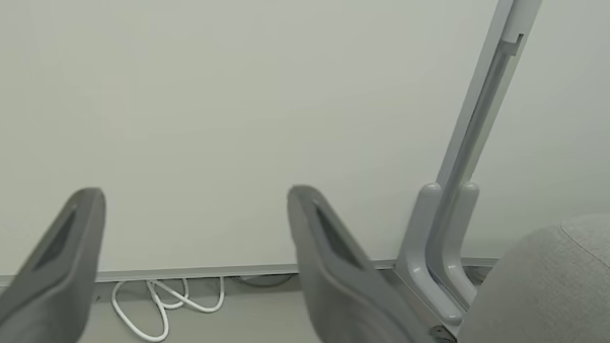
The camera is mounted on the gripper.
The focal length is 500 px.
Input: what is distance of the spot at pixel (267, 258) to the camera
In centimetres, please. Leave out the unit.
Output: 85.8
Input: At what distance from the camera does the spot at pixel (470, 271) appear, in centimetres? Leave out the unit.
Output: 105.4
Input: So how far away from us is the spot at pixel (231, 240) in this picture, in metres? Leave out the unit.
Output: 0.812
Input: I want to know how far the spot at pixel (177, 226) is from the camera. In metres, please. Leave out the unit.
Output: 0.763
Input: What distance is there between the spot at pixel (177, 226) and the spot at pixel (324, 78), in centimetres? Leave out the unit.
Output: 31.9
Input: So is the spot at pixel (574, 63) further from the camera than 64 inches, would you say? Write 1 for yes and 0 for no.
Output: 0
